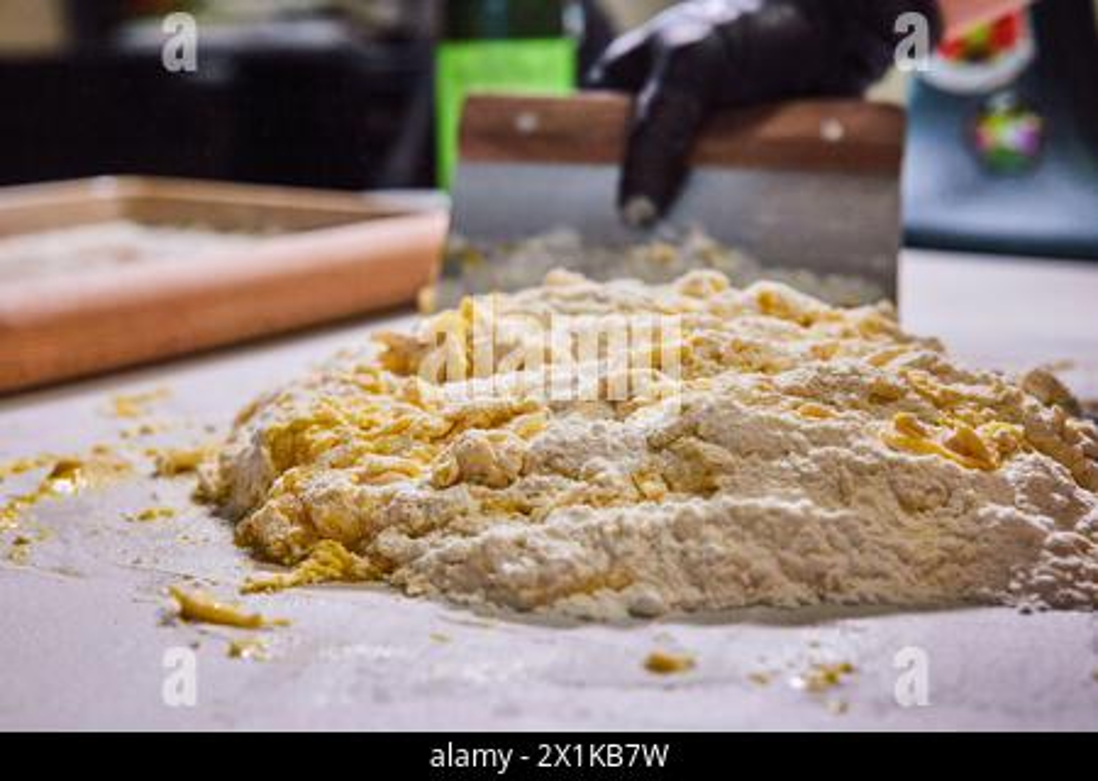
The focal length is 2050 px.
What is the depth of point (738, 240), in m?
0.678
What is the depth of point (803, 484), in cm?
48.6
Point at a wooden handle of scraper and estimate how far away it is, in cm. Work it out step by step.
Position in the image: (716, 147)
Edge pixels: (462, 128), (901, 137)
Size in the image = √((901 − 462)² + (137 − 128)²) = 439 px
Actual size ≈ 15.0 cm
Distance = focal length × actual size / size in the image = 2050 × 15.0 / 439 = 70.0 cm
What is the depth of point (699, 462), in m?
0.493
